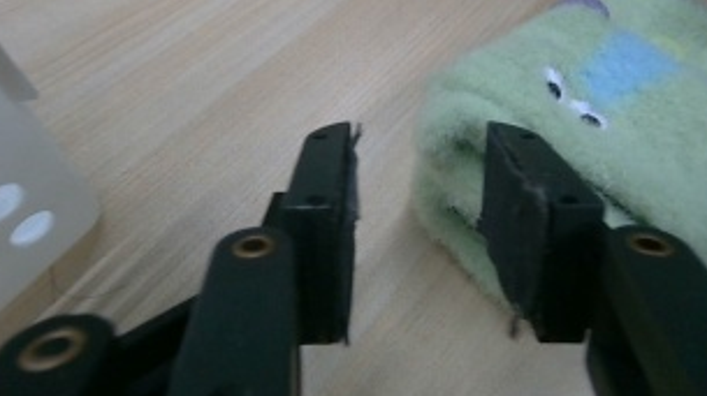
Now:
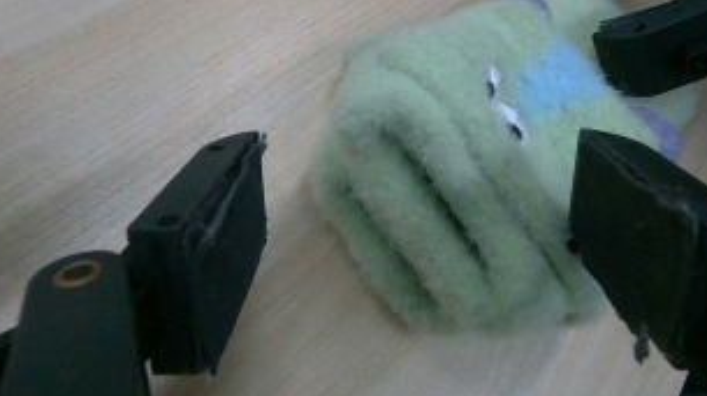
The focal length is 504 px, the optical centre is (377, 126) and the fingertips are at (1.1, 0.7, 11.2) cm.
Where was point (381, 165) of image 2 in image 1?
[465, 173]
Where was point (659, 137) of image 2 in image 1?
out of view
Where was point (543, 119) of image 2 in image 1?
[619, 104]
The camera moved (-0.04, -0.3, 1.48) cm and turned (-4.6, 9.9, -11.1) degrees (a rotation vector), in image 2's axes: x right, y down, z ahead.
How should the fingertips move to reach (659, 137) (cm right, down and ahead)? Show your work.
Same point in image 1: out of view, so can't triangulate
Depth: about 13.3 cm
Right of the camera = (x - centre x) * depth / focal length = (659 - 377) * 13.3 / 504 = 7.4 cm
Down from the camera = (y - centre y) * depth / focal length = (137 - 126) * 13.3 / 504 = 0.3 cm
Offset = (right, down, depth) - fingertips = (7.4, 0.3, 13.3) - (1.1, 0.7, 11.2) = (6.3, -0.4, 2.1) cm
Is that point where the fingertips would close? no
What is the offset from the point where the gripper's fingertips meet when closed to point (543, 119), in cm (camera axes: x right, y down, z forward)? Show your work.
Same point in image 1: (619, 104)
Lens distortion: small
Corrected for the turn = (619, 104) rotated by (4.6, -9.9, 11.1) degrees = (524, 102)
Parallax in x = 524 - 543 = -19 px
Pixels from centre = 524 - 377 = 147 px
Depth = (focal length * move right - pixels from centre * move ahead) / parallax = (504 * (-0.04) - 147 * 1.48) / (-19) = (-20.16 - 217.56) / (-19) = -237.72 / (-19) = 12.5 cm
Right of the camera = (x - centre x) * depth / focal length = (543 - 377) * 12.5 / 504 = 4.1 cm
Down from the camera = (y - centre y) * depth / focal length = (119 - 126) * 12.5 / 504 = -0.2 cm
Offset = (right, down, depth) - fingertips = (4.1, -0.2, 12.5) - (1.1, 0.7, 11.2) = (3.0, -0.9, 1.3) cm
Is that point where the fingertips would close? maybe
